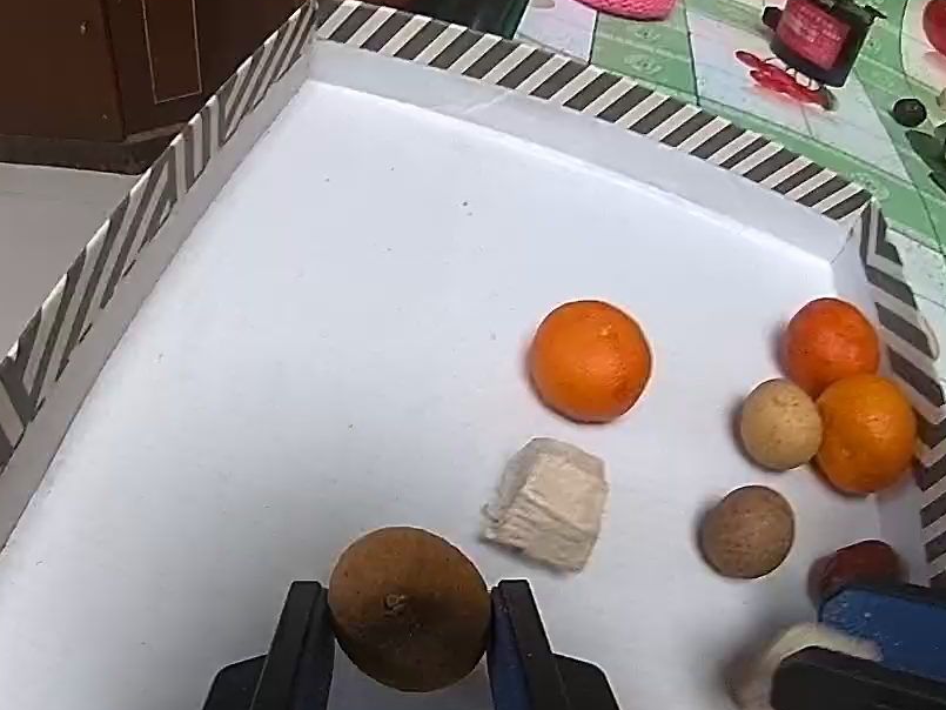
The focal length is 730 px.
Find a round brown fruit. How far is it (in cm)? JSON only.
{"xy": [407, 607], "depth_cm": 10.5}
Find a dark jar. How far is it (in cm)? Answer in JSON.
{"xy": [817, 27], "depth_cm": 34.8}
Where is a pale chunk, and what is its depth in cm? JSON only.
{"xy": [547, 504], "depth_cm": 14.2}
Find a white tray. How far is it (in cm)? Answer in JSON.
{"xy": [394, 208], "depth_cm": 21.6}
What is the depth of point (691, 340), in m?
0.207
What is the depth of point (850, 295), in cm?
22.9
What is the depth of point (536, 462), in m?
0.146
